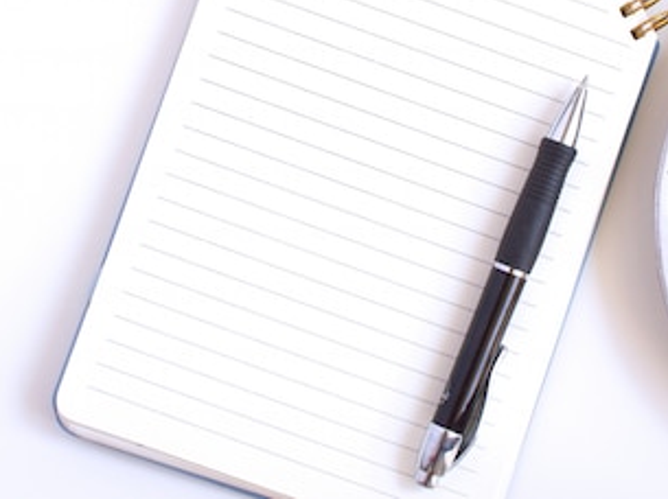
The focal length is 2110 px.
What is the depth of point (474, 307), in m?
0.71
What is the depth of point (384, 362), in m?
0.71
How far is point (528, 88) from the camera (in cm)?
71.8
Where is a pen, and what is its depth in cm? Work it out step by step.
Location: (498, 298)
Edge pixels: (428, 482), (585, 79)
Size in the image = √((585 − 428)² + (482 − 79)²) = 433 px
Actual size ≈ 14.4 cm
Distance from the camera = focal length × actual size ÷ size in the image = 2110 × 14.4 ÷ 433 = 70.2 cm
